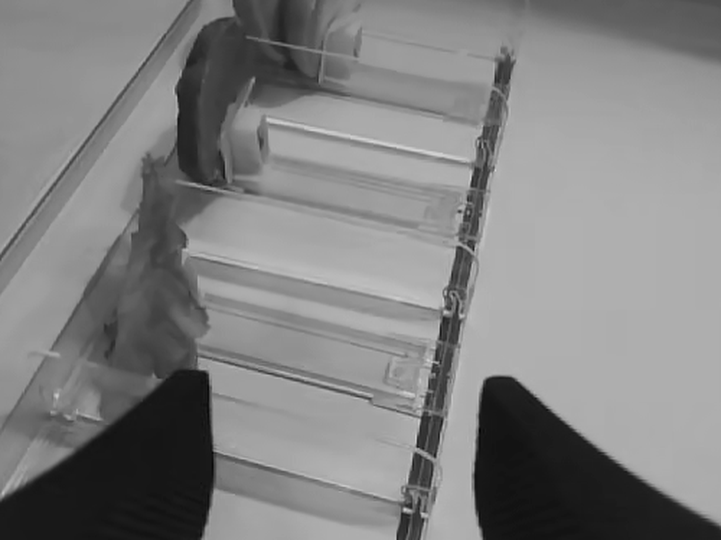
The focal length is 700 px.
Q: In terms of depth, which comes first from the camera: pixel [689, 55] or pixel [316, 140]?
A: pixel [316, 140]
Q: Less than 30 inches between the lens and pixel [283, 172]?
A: yes
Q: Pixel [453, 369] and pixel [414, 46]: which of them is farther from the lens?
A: pixel [414, 46]
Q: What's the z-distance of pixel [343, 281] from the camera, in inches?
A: 15.0
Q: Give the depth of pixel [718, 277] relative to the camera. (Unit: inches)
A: 15.6
